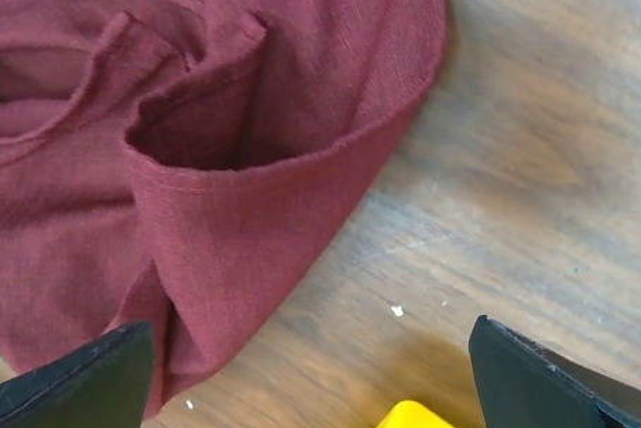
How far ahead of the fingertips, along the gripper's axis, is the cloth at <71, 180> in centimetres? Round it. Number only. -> 12
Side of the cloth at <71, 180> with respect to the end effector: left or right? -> left
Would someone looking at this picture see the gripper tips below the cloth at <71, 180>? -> yes
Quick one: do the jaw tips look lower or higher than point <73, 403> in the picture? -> higher
